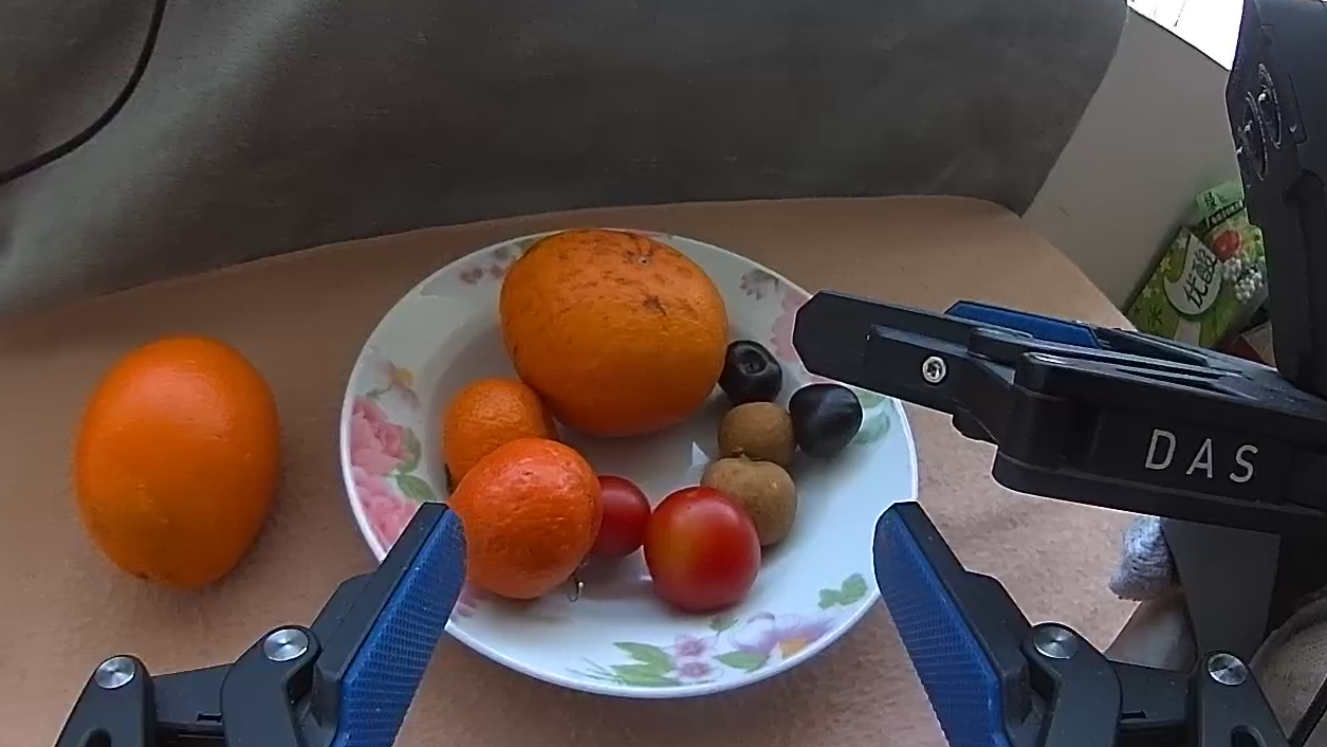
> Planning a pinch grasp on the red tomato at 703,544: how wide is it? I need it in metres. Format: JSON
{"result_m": 0.030}
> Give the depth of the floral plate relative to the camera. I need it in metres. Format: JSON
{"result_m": 0.149}
